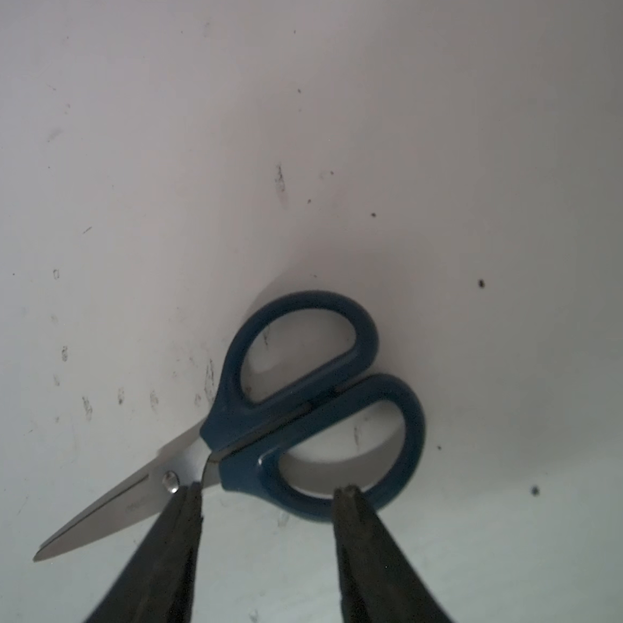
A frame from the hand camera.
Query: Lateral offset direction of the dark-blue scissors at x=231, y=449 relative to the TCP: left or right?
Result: Left.
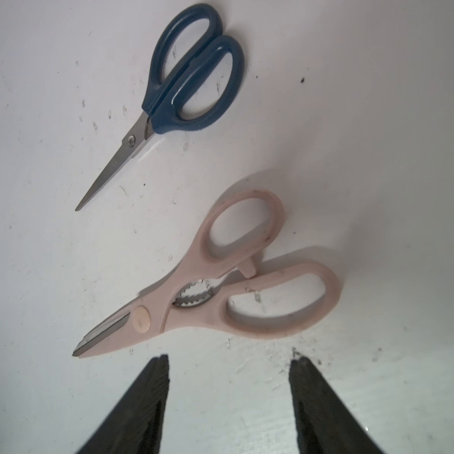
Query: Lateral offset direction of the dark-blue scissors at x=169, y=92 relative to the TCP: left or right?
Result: Left.
